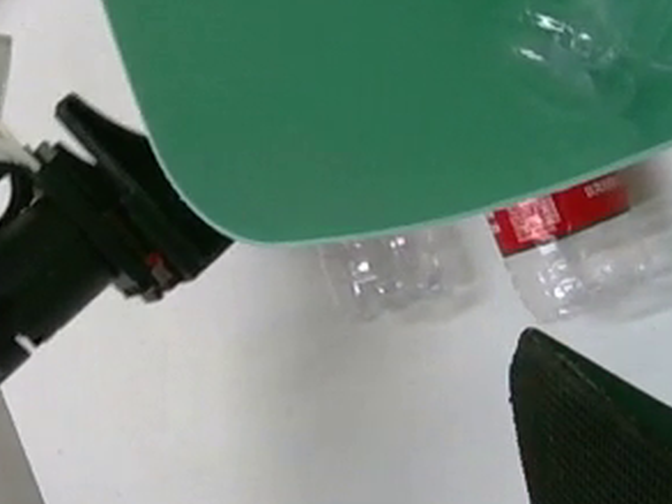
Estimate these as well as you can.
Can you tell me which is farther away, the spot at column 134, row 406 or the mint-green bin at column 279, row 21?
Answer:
The spot at column 134, row 406
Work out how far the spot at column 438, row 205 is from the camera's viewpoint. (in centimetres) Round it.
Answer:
26 cm
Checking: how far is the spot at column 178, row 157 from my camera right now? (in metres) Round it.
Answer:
0.26 m
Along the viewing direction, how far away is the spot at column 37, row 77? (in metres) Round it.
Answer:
0.77 m
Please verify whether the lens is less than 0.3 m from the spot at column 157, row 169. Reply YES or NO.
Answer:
NO
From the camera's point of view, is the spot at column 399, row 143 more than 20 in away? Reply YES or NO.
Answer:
NO
